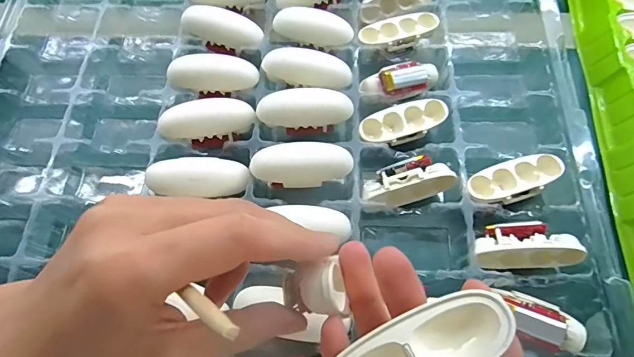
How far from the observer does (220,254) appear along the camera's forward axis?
0.416ft

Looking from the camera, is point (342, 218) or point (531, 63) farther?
point (531, 63)

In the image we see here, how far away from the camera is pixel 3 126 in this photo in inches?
12.86

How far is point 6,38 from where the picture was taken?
1.098 feet

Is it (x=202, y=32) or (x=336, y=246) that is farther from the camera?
(x=202, y=32)

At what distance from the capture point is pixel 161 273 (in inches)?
4.76

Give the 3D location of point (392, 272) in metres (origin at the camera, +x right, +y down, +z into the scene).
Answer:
(0.026, 0.033, 0.142)

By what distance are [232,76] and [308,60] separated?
0.192 feet

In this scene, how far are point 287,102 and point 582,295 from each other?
22.8 cm

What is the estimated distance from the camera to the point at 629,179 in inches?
10.88

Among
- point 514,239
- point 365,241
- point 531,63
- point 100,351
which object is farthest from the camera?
point 531,63

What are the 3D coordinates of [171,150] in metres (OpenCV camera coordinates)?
(-0.106, -0.021, 0.294)

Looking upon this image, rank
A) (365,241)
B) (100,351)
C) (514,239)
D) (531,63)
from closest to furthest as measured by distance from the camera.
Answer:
1. (100,351)
2. (514,239)
3. (365,241)
4. (531,63)

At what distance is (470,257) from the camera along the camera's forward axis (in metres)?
0.247

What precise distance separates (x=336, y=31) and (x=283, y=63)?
0.055 meters

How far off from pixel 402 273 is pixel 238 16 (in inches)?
10.24

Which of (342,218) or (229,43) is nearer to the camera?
(342,218)

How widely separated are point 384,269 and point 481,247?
139mm

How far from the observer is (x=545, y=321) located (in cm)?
23.0

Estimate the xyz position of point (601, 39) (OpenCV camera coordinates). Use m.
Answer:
(0.227, -0.111, 0.323)

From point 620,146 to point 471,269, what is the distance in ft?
0.507

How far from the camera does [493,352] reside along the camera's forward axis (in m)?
0.127

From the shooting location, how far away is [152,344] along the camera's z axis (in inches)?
5.33
